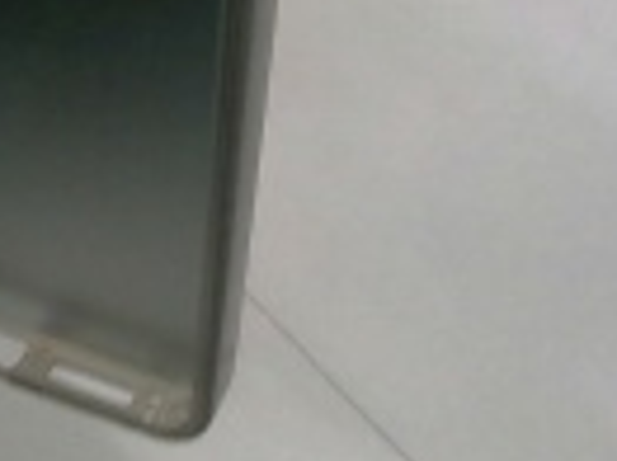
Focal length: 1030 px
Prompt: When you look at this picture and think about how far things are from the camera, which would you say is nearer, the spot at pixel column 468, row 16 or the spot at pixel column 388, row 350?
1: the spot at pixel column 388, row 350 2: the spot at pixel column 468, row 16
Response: 1

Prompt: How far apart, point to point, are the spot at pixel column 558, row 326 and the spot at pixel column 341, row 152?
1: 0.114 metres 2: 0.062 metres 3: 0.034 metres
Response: 2

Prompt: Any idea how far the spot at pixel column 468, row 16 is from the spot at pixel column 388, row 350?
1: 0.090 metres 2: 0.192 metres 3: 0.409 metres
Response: 1

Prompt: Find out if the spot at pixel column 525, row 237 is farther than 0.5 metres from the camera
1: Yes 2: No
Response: 2

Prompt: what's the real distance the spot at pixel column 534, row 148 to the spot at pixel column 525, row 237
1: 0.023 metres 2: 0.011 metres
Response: 1

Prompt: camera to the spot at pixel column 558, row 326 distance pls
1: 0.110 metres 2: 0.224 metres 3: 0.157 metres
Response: 2

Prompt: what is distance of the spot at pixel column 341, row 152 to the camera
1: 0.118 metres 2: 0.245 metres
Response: 2

